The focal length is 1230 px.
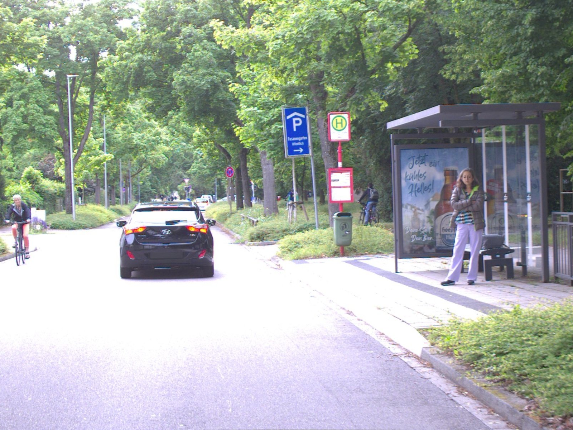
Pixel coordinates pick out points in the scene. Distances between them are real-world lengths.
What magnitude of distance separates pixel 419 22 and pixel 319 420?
21.8 m

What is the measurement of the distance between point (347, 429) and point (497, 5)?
1849cm

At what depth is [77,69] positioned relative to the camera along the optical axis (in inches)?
2687

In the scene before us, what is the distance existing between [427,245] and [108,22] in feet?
166

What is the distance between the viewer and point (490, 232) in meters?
17.0

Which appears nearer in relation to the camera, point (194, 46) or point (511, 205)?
point (511, 205)

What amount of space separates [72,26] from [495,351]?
60.8 metres

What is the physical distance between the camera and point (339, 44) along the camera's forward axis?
27.7 m

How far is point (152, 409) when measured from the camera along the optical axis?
8788 mm

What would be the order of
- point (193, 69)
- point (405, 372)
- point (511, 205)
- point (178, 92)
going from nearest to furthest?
point (405, 372) → point (511, 205) → point (193, 69) → point (178, 92)

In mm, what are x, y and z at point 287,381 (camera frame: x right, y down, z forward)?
(6, 1343, 9999)

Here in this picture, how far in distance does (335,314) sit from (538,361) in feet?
23.4

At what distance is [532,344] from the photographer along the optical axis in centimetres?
902

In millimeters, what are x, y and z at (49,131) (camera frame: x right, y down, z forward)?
(-12766, -4465, 66220)

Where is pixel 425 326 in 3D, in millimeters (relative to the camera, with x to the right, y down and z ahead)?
(1398, 1110, 12348)

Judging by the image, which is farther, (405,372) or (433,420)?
(405,372)

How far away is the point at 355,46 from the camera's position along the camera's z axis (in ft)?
93.8

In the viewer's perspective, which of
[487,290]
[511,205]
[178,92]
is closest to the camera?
[487,290]

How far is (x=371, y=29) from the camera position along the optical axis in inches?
1112

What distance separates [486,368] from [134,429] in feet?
10.1

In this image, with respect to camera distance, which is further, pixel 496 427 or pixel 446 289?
pixel 446 289

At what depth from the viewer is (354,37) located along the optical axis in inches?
1115

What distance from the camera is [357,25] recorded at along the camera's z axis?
26.3 meters
